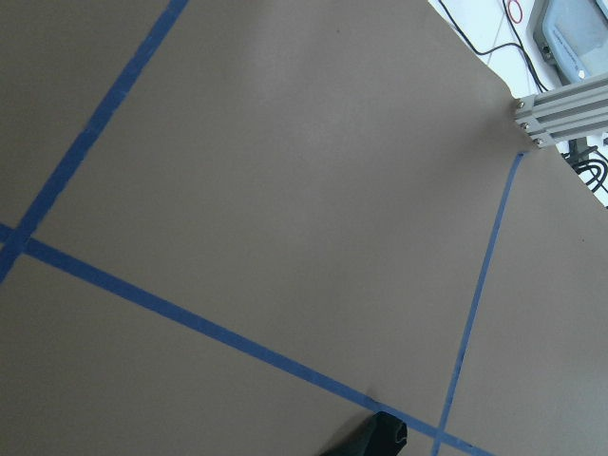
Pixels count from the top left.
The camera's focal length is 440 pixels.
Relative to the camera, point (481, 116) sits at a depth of 501 mm.
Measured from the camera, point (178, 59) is 315 mm away.
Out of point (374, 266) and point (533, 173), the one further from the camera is point (533, 173).
